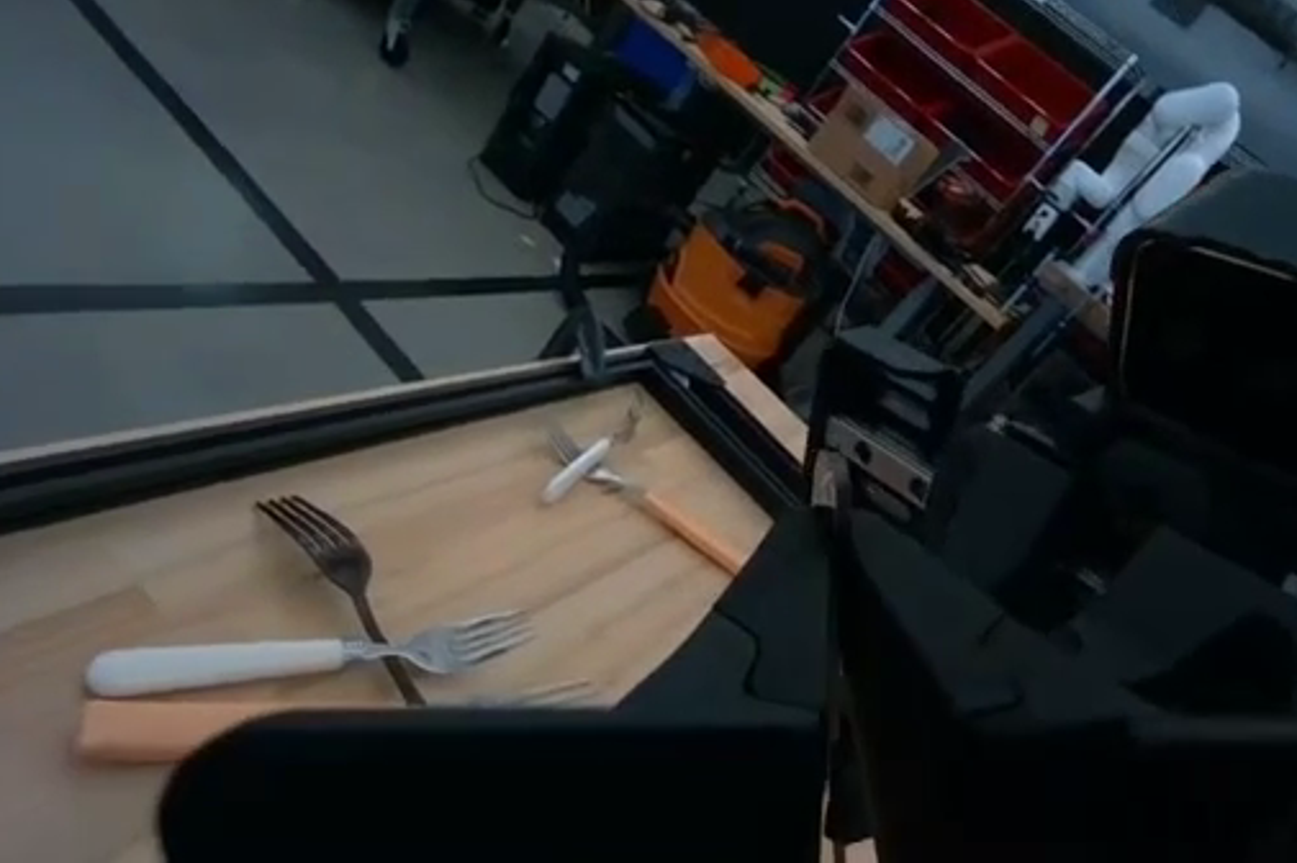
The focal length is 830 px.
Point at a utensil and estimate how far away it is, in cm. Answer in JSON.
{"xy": [132, 671], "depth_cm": 30.4}
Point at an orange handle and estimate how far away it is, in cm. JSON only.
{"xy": [702, 545], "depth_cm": 58.5}
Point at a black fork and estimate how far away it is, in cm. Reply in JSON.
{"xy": [314, 530], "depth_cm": 39.2}
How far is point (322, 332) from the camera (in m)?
1.851
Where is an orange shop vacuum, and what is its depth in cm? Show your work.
Pixel: (738, 283)
Edge pixels: (669, 258), (818, 297)
Apparent span = sqrt((818 - 669)^2 + (297 - 258)^2) = 154 px
Real span ≈ 51.6 cm
Depth = focal length * real span / apparent span = 830 * 51.6 / 154 = 278.1 cm
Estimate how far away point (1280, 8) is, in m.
3.932
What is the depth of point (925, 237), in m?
2.806
